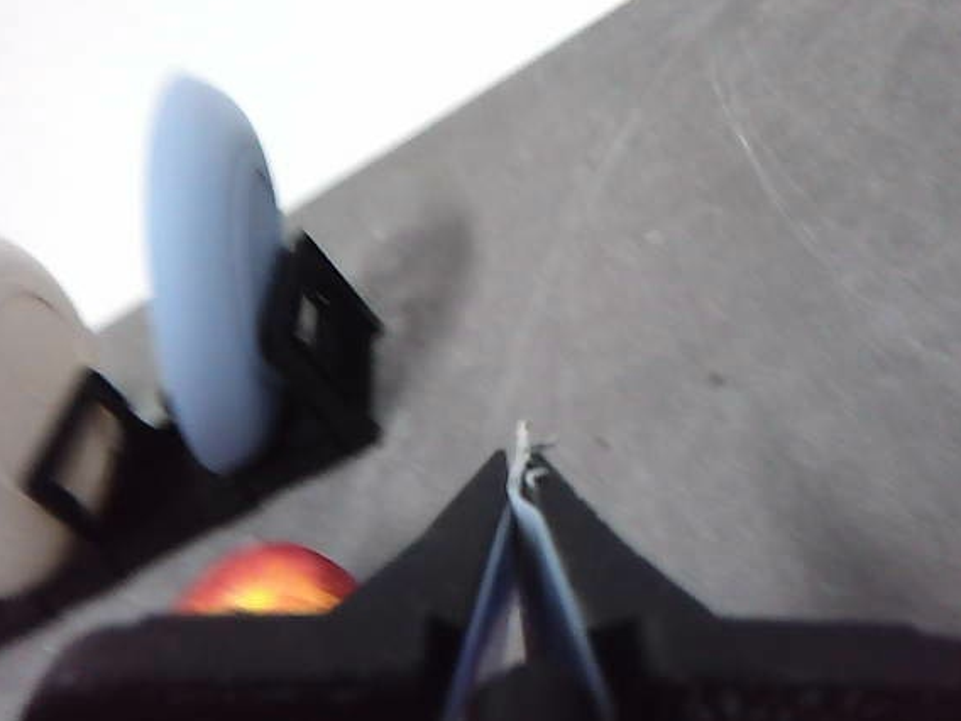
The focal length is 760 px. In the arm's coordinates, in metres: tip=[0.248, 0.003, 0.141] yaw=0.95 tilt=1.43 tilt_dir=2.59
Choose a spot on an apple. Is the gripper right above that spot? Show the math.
Apple: at (274, 577)
Spot straight below the gripper: below the image
Error right in the image ≈ -0.126 m
Error up in the image ≈ 0.077 m
Image right, in the arm's axes = (cos(yaw), sin(yaw)) = (cos(0.95), sin(0.95)) = (0.582, 0.813)
Image up, in the arm's axes = (-sin(yaw), cos(yaw)) = (-0.813, 0.582)
Move = error right × image right + error up × image up = -0.126 × (0.582, 0.813) + 0.077 × (-0.813, 0.582) = (-0.136, -0.058) m
New position = tip + move = (0.248, 0.003) + (-0.136, -0.058) = (0.112, -0.055) m
Distance to move = √((-0.136)² + (-0.058)²) = 0.148 m
Lined up (within 0.02 m)? 0.148 ≥ 0.02, so no
